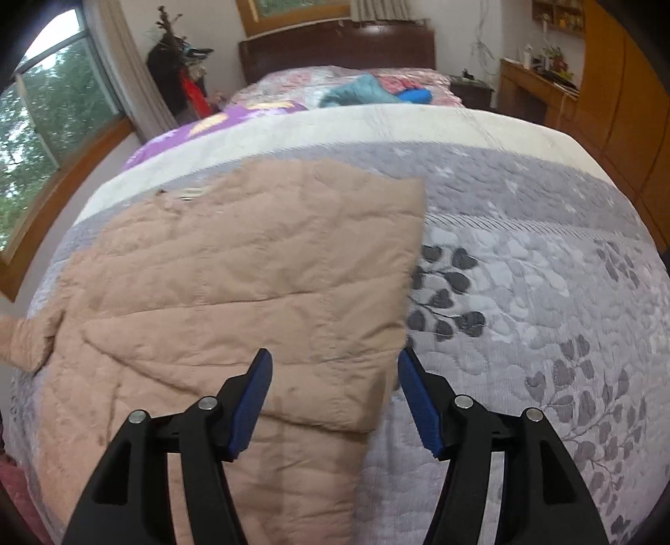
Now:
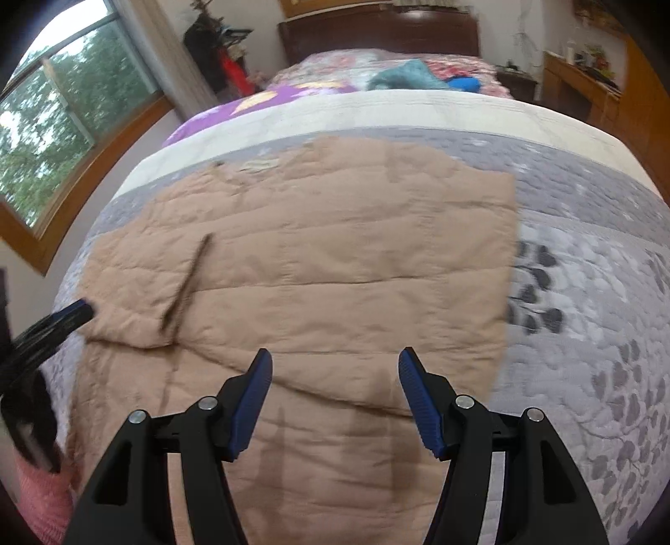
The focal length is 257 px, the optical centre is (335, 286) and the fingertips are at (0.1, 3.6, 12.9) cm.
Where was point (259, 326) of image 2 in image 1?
[178, 343]
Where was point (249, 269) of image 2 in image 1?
[171, 292]
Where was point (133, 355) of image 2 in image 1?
[87, 373]
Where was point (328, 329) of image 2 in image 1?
[231, 344]
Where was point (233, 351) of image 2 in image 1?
[158, 365]
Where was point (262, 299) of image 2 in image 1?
[180, 318]
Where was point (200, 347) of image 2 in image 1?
[136, 363]
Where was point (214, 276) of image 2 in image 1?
[145, 299]
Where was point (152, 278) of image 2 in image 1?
[100, 303]
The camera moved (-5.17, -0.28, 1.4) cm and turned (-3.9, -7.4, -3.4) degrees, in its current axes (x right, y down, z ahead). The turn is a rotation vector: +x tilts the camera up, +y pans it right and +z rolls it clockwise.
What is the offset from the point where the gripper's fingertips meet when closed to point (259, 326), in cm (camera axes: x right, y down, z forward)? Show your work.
Match in image 1: (178, 343)
Lens distortion: too large to triangulate
Depth by eye ≈ 18.3 cm
Right of the camera ≈ -5.6 cm
Down from the camera ≈ 3.0 cm
Offset = (right, down, depth) − fingertips = (-5.6, 3.0, 18.3) − (0.1, 3.6, 12.9) = (-5.7, -0.6, 5.4) cm
Between the fingers? no
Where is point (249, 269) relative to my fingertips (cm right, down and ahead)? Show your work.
Match in image 1: (171, 292)
Lens distortion: too large to triangulate
Depth by eye ≈ 21.1 cm
Right of the camera ≈ -7.3 cm
Down from the camera ≈ -1.4 cm
Offset = (right, down, depth) − fingertips = (-7.3, -1.4, 21.1) − (0.1, 3.6, 12.9) = (-7.4, -5.0, 8.2) cm
Between the fingers? no
